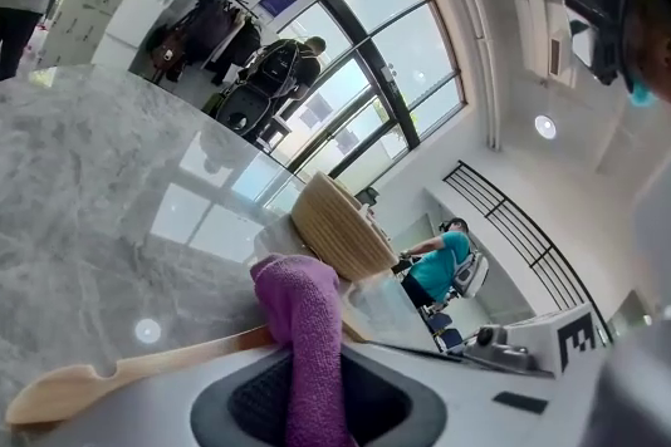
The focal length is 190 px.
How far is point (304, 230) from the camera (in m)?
0.29
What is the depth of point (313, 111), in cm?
278.3
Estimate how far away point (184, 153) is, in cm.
19.6
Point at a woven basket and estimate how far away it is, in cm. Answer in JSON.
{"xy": [347, 241], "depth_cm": 27.5}
